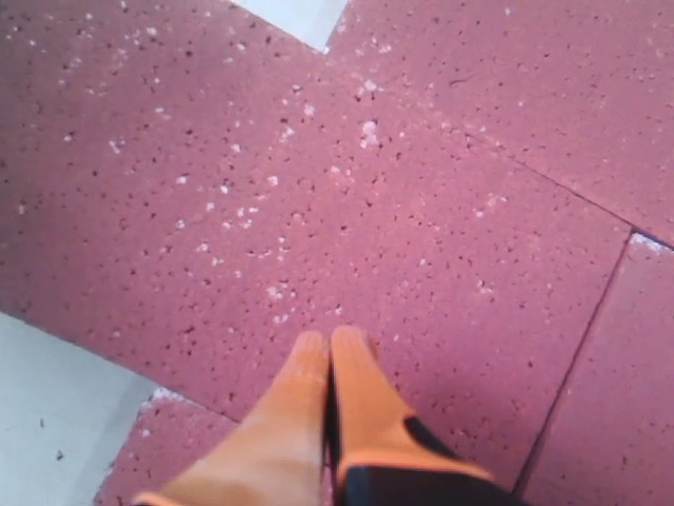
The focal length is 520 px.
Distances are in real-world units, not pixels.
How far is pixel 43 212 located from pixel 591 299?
180mm

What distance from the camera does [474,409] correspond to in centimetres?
17.3

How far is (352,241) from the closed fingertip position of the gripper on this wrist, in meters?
0.058

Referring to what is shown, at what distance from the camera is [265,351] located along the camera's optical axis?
0.165m

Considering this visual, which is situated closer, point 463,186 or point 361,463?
point 361,463

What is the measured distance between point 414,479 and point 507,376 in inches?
4.77

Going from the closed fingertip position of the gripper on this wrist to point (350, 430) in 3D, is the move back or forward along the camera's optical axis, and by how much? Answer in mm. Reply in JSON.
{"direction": "back", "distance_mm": 43}

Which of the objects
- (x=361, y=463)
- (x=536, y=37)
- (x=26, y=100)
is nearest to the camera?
(x=361, y=463)

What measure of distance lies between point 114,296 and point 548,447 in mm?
149

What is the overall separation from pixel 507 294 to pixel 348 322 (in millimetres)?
55

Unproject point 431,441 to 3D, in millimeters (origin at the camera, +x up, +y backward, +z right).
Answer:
(-30, -75, 14)

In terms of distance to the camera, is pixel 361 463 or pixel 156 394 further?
pixel 156 394

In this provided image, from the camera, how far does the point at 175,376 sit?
161 millimetres

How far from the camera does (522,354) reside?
0.176 meters

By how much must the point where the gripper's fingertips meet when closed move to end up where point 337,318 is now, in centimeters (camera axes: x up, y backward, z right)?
(0.3, -4.8, 0.1)

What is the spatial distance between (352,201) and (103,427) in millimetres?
104

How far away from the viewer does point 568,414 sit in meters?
0.176

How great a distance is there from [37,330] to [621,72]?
0.698 ft

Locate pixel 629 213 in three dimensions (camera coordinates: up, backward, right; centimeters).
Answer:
(0.6, -18.3, 10.3)

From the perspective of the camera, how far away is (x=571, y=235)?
0.180 metres

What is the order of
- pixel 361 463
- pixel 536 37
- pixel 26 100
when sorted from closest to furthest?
pixel 361 463 → pixel 26 100 → pixel 536 37

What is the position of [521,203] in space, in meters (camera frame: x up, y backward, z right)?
(0.009, -0.179, 0.064)

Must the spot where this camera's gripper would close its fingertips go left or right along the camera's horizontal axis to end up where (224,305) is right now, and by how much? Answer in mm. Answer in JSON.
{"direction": "left", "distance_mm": 34}

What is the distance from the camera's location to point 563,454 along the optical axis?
0.175m

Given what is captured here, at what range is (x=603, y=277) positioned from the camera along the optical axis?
0.594 feet

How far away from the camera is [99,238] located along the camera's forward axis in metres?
0.160
